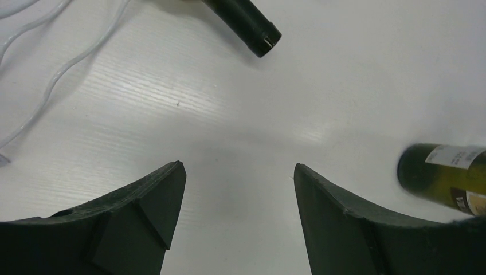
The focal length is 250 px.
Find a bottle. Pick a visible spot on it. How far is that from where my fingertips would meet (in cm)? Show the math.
Where the fingertips would meet: at (238, 168), depth: about 14.9 cm
Bottle: at (441, 169), depth: about 27.6 cm
Ahead = object depth - fingertip depth = 27.6 - 14.9 = 12.7 cm
Right of the fingertips: about 22.4 cm
Down from the fingertips: about 1.6 cm
Total distance = sqrt(ahead^2 + right^2 + down^2) = sqrt(12.7^2 + 22.4^2 + 1.6^2) = 25.8 cm
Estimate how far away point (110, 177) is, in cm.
23.6
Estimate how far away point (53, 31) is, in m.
0.213
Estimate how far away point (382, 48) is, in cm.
30.8
